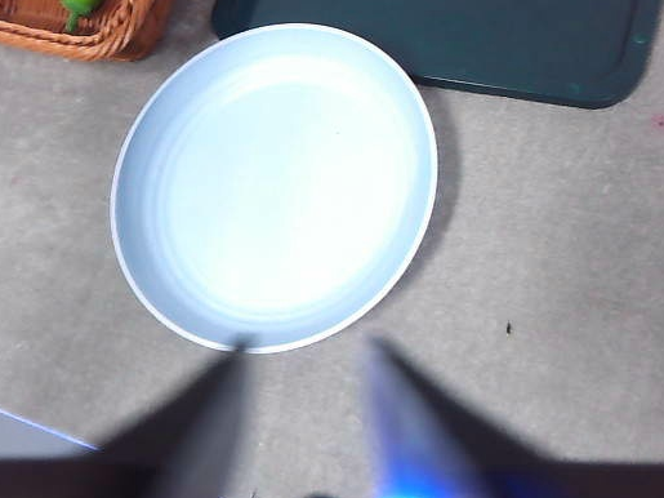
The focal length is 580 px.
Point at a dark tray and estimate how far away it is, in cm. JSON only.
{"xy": [455, 5], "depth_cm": 35.2}
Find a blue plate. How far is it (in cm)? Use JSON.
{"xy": [276, 186], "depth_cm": 36.0}
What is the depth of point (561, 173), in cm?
31.3
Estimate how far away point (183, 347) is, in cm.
35.1
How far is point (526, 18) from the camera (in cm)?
33.7
